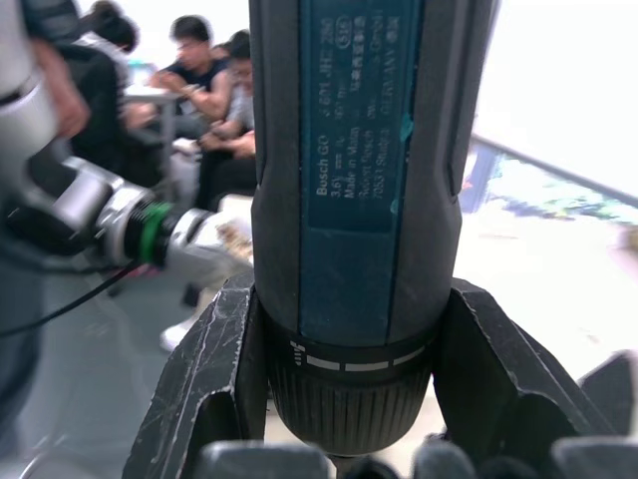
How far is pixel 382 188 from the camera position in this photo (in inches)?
2.34

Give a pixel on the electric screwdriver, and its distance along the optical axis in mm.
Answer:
(364,179), 59 mm

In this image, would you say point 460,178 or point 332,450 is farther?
point 332,450

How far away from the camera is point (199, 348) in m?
0.063

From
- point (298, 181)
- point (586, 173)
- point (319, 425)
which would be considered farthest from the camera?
point (586, 173)

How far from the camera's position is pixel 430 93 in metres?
0.057

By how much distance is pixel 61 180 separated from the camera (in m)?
0.287

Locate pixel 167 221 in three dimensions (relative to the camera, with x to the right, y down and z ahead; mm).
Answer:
(-123, -15, 316)

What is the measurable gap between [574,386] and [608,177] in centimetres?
100.0

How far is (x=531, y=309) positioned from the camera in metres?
0.431

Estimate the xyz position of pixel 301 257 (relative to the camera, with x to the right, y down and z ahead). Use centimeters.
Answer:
(-0.3, 0.3, 6.4)

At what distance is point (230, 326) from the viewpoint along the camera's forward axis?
0.214 feet

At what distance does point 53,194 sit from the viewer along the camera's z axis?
0.925 ft

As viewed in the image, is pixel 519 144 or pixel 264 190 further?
pixel 519 144

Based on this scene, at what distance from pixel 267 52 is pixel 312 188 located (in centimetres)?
2.1

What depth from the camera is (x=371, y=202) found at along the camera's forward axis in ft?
0.197
